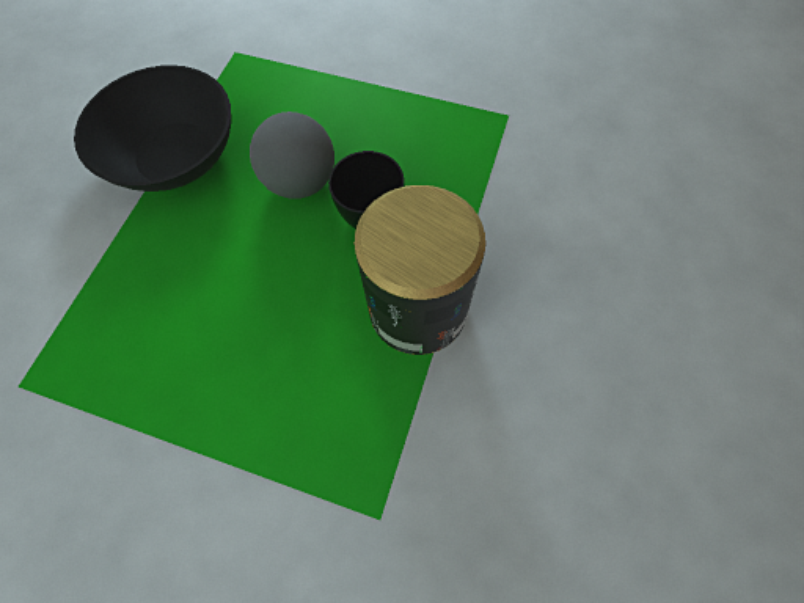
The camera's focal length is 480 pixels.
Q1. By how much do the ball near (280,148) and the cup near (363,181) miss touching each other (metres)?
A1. 0.01 metres.

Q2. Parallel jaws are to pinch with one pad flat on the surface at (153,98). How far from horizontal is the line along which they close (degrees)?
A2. 35°.

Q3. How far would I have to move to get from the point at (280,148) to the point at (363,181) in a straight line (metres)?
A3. 0.07 metres.

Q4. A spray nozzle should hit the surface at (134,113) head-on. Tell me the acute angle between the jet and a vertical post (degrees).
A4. 50°.

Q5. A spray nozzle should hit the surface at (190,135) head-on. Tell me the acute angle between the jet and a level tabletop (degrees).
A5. 89°.

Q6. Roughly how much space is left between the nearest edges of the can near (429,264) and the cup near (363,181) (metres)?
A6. 0.03 metres.

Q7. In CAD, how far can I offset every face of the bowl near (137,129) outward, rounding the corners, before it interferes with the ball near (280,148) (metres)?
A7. 0.02 metres.

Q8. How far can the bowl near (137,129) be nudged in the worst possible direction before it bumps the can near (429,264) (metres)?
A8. 0.16 metres.

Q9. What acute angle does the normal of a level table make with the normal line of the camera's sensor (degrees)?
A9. 23°.

